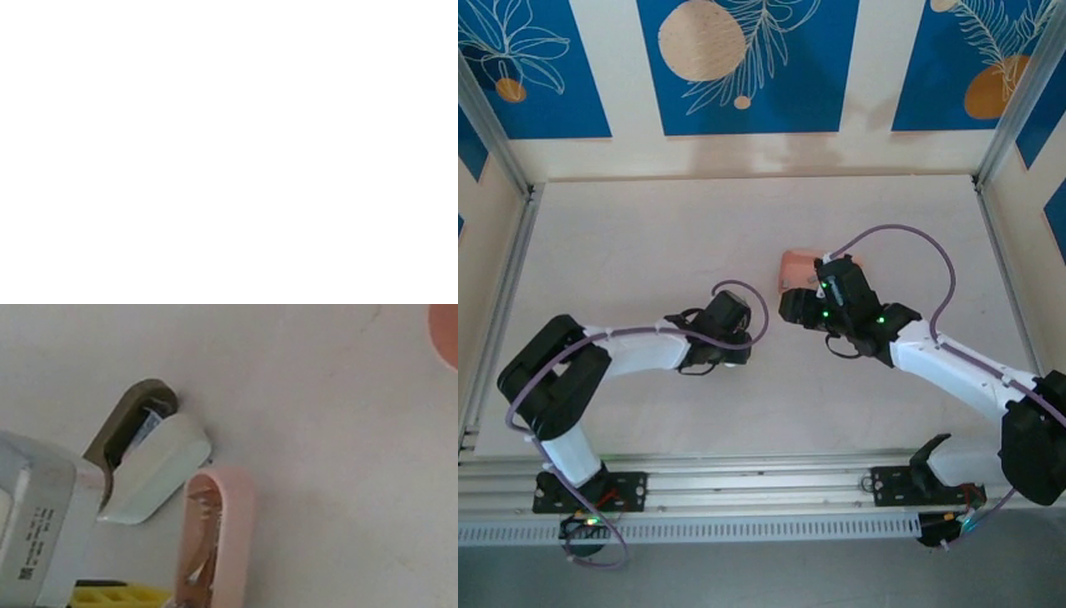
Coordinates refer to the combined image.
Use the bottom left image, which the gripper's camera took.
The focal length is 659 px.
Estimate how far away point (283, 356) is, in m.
0.28
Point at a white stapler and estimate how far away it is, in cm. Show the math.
Location: (157, 470)
Endpoints: (105, 424), (174, 492)
Apparent size = √((174 - 105)² + (492 - 424)²) = 97 px
Real size ≈ 4.2 cm
Depth = focal length × real size / apparent size = 659 × 4.2 / 97 = 28.5 cm
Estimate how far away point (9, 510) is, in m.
0.16
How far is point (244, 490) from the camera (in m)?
0.26
